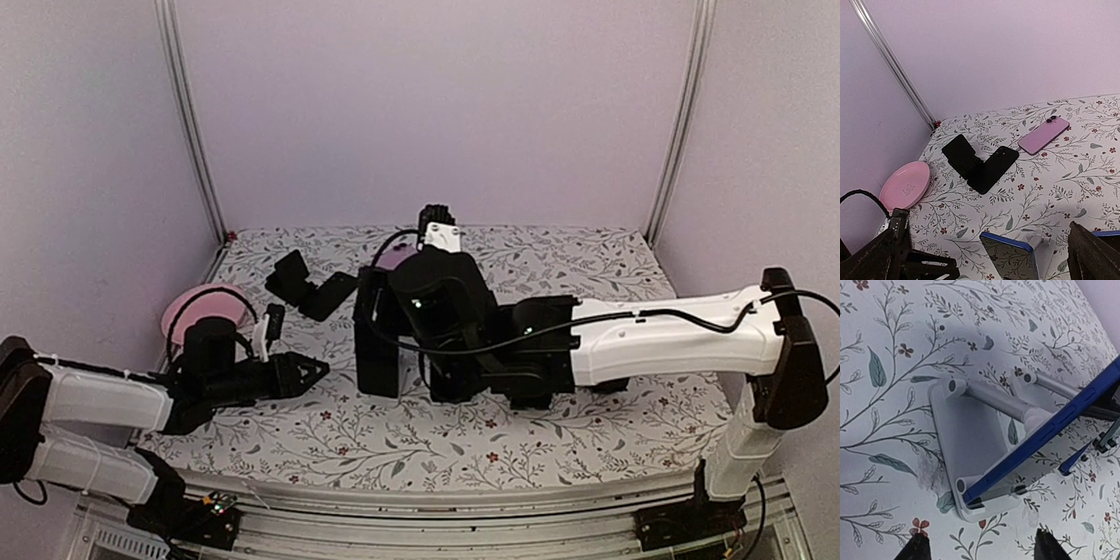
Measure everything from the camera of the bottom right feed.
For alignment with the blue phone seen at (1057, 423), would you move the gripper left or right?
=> right
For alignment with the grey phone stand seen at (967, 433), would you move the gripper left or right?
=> left
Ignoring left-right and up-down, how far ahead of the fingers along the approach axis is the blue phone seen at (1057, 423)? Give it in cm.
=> roughly 4.8 centimetres
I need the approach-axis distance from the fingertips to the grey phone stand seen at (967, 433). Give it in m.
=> roughly 0.130 metres
